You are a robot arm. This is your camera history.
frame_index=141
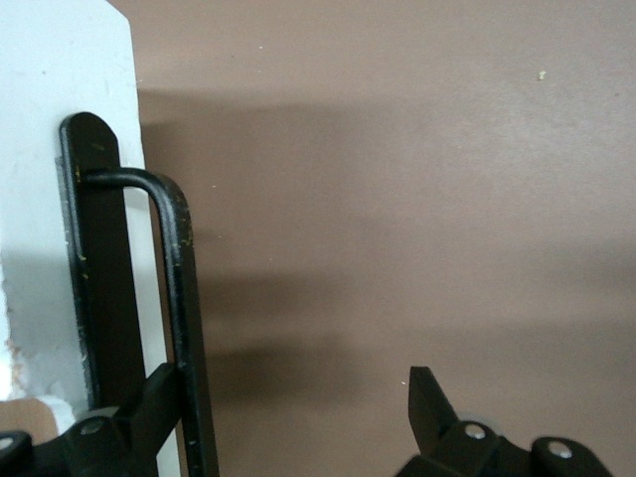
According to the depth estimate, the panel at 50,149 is 14.5 cm from the camera.
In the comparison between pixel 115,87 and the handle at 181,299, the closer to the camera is the handle at 181,299.
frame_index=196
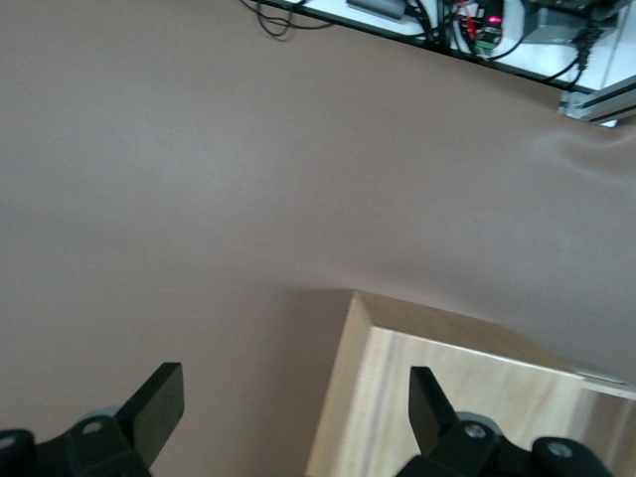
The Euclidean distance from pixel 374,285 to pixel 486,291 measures 19.1 cm.
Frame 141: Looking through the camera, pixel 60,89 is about 15.2 cm away.
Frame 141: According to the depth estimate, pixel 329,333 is 28.9 cm from the camera.
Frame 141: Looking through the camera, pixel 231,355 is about 30.0 cm away.
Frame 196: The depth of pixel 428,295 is 65.5 cm.
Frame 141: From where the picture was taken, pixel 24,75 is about 14.0 cm away.
